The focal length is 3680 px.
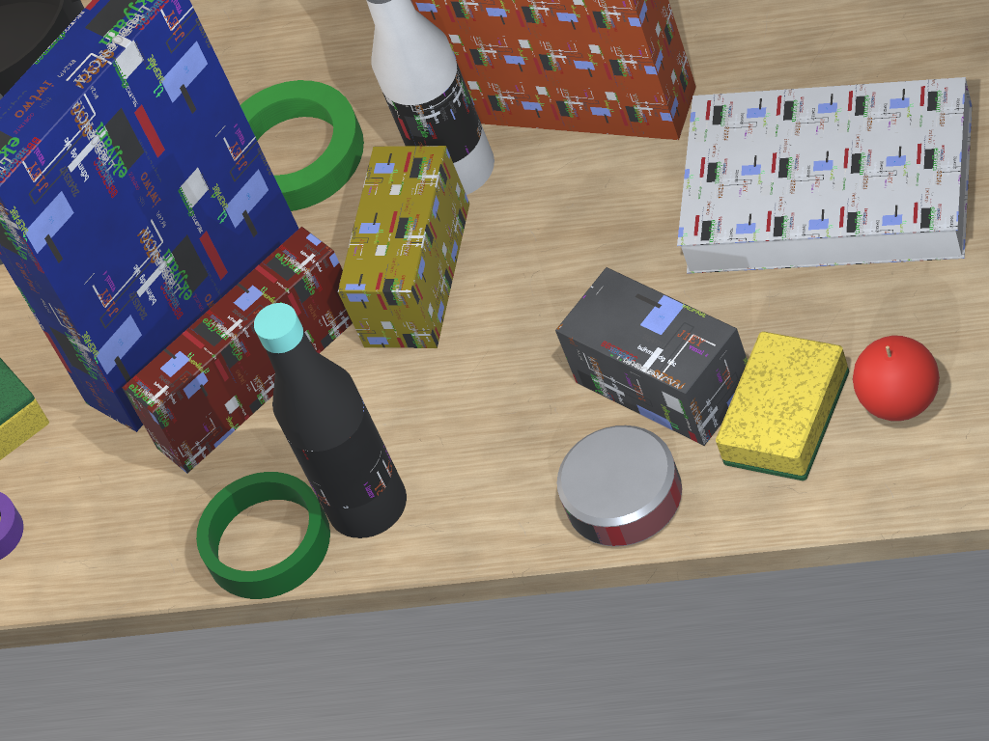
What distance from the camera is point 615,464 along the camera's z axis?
259.7 cm

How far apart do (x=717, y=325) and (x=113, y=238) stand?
0.439 metres

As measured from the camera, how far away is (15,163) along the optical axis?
2534 mm

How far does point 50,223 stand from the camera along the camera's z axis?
2585 millimetres

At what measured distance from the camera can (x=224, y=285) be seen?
277.5 cm

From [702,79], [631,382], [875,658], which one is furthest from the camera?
[875,658]

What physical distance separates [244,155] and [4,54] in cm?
37.5

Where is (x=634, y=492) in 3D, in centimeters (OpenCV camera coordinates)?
(9.8, 8.6, 257.9)

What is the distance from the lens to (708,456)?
2.624m

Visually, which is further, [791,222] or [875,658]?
[875,658]

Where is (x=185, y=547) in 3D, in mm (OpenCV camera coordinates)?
(-226, 130, 2692)

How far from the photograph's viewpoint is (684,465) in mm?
2625

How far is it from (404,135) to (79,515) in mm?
375

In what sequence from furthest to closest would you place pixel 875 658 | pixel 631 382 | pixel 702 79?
1. pixel 875 658
2. pixel 702 79
3. pixel 631 382

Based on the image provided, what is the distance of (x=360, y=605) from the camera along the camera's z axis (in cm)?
264.7

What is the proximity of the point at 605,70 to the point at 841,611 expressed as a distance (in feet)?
2.797

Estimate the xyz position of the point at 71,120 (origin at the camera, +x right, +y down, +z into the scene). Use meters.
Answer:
(-0.294, -0.174, 2.557)

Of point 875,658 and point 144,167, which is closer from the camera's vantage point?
point 144,167

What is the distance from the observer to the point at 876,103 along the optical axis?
2.725 metres

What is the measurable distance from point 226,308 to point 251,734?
902 mm

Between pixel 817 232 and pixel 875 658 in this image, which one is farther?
pixel 875 658

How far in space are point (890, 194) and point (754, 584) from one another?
2.838 ft

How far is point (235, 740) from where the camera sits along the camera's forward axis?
351.5 centimetres
